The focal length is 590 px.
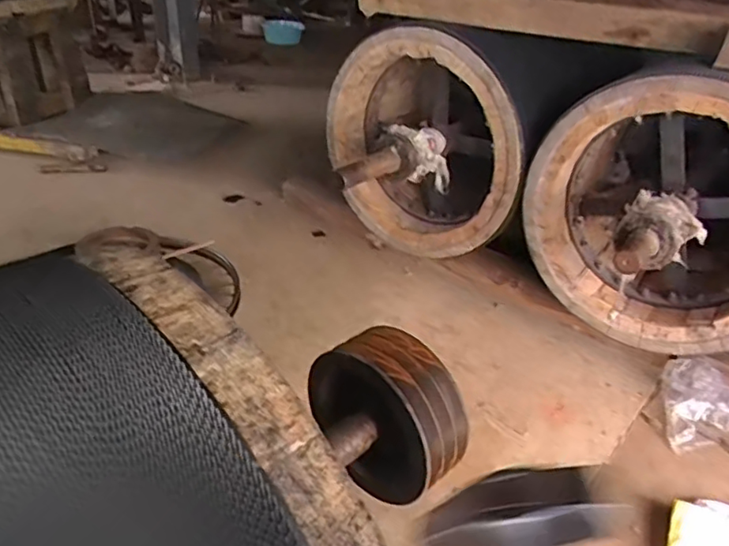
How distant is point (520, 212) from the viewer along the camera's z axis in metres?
1.385

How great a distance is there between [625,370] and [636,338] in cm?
9.8

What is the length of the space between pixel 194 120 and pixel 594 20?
155.5cm

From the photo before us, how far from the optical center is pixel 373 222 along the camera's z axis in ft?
5.435

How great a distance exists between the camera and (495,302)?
1550mm

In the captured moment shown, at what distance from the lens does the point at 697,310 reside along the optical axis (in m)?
1.228

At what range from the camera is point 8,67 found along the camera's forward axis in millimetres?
2116

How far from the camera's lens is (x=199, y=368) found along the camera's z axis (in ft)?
1.259

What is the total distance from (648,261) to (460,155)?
0.594 meters

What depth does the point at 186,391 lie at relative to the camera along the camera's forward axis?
36.3cm

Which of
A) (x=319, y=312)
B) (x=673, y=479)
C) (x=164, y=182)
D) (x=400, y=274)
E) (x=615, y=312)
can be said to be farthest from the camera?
(x=164, y=182)

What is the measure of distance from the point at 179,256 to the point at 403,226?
1.994ft

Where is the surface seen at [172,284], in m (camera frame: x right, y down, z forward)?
(-0.141, 0.008, 0.439)

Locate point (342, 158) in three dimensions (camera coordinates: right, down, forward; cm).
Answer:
(-6.1, -32.1, 164.7)

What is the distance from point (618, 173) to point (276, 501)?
1.433 meters

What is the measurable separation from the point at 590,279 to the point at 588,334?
0.561ft

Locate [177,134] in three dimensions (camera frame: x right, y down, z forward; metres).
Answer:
(-0.695, -0.516, 2.214)

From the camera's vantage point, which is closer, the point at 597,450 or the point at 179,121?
the point at 597,450

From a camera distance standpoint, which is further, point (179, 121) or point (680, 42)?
point (179, 121)

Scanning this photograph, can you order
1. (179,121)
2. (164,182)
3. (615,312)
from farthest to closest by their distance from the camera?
(179,121) > (164,182) > (615,312)

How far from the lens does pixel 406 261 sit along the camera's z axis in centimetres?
169.4

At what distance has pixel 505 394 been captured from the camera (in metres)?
1.309
